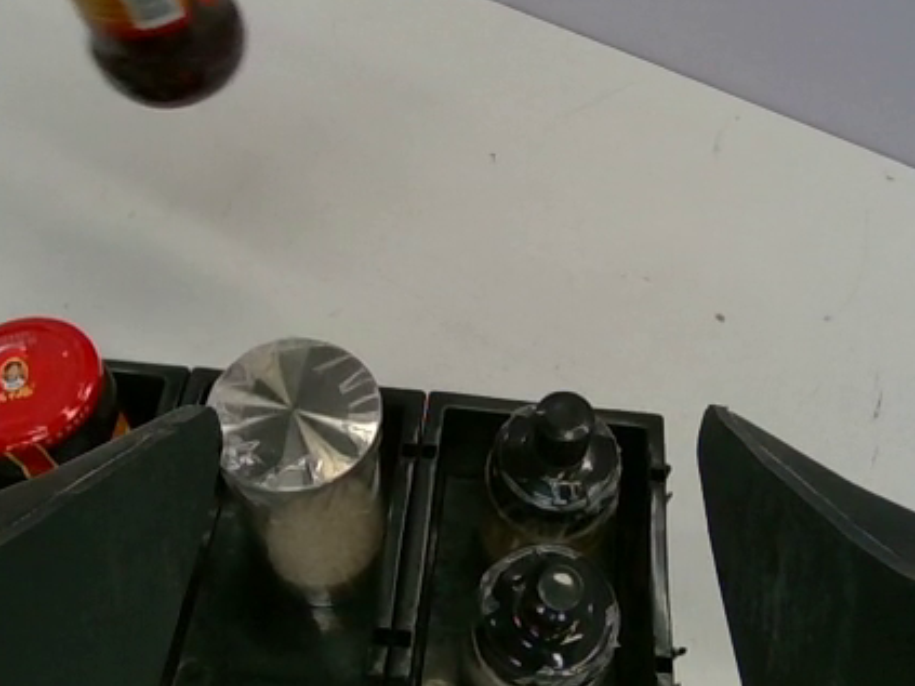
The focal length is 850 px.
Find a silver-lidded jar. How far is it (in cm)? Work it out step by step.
Position in the image: (297, 403)
Edge pixels: (230, 487), (376, 457)
Apparent size = √((376 − 230)² + (487 − 457)²) = 149 px
Actual size ≈ 5.6 cm
Depth = focal length × actual size / apparent size = 850 × 5.6 / 149 = 31.9 cm
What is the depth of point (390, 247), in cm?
58.0
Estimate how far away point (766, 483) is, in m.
0.115
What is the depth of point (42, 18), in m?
0.700
